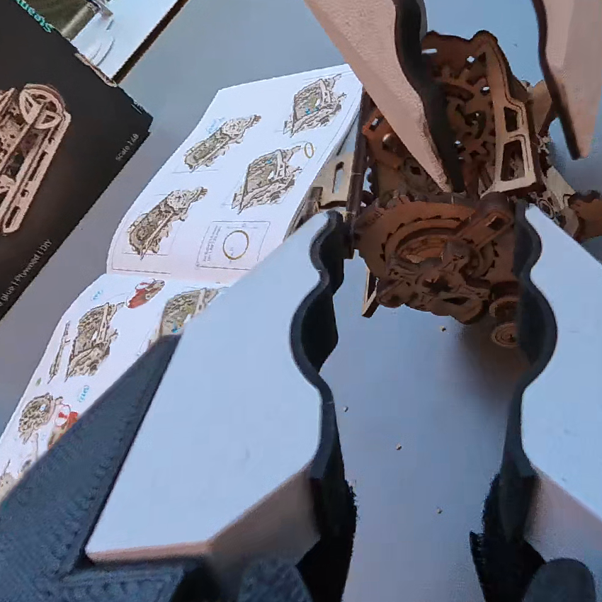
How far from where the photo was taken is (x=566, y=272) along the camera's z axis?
98 mm

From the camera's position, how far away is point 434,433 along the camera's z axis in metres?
0.190

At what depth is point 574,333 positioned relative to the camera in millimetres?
85

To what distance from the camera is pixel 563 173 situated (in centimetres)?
20.5

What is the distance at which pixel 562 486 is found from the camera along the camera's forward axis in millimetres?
65

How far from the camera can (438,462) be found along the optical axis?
0.184 m

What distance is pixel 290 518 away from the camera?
0.074 metres

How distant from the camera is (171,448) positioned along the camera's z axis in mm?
82

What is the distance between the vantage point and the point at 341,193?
163 millimetres
